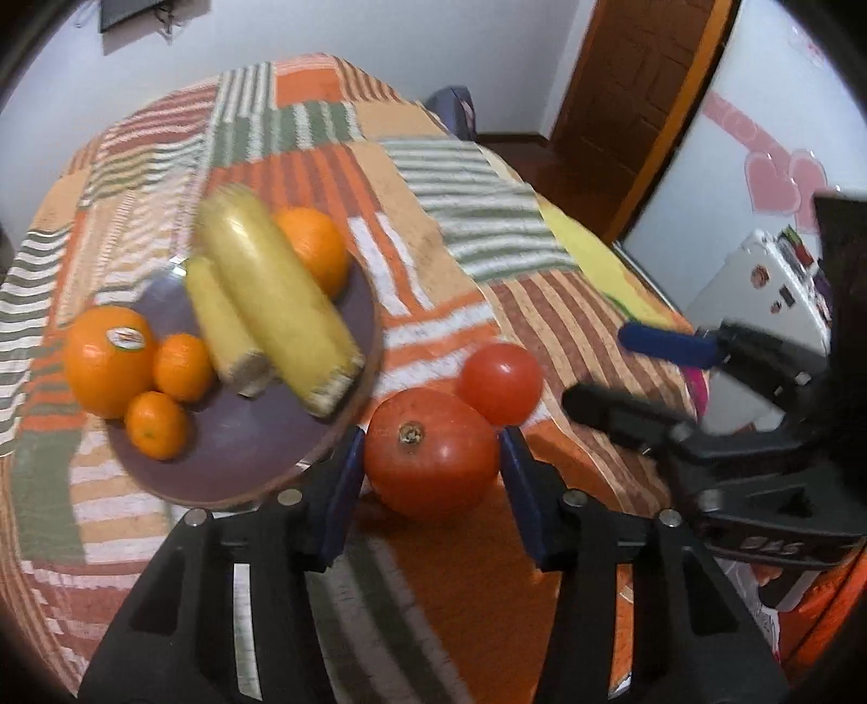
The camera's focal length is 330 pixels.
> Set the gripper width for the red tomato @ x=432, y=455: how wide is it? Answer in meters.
0.046
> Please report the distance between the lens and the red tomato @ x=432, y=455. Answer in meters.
0.098
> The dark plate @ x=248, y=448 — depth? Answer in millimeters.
141
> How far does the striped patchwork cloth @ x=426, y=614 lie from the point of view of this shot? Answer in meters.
0.100
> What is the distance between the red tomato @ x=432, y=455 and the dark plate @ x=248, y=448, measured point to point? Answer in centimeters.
10.2
